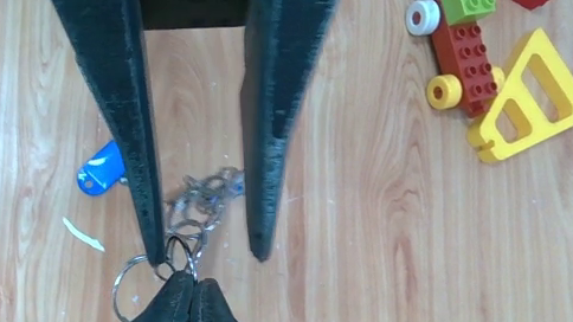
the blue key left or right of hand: Left.
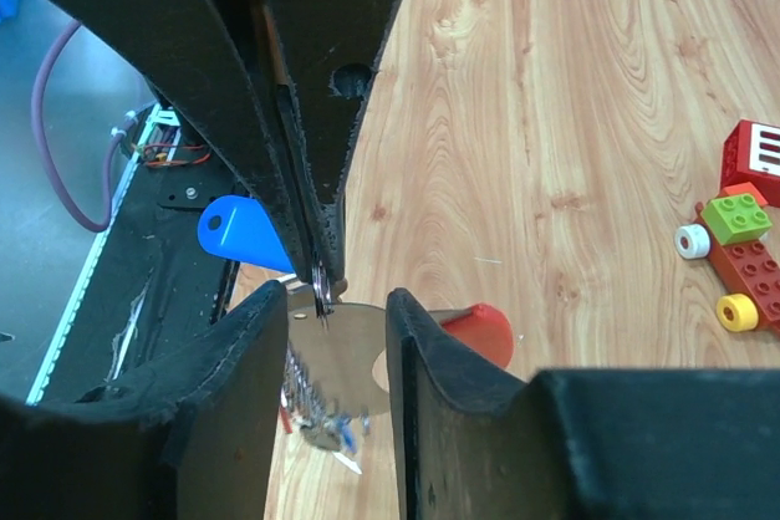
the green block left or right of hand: Right.
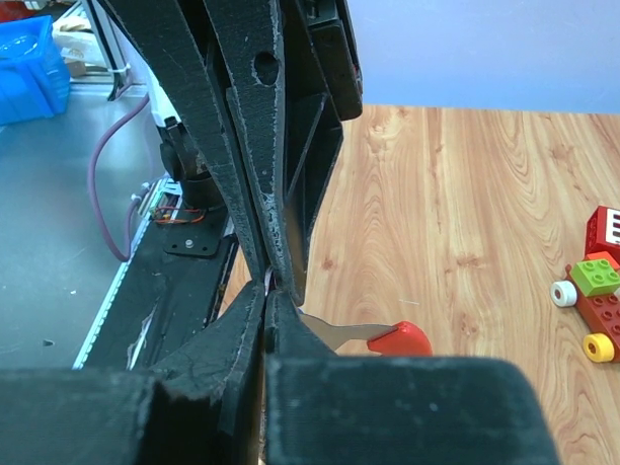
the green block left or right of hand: Right.
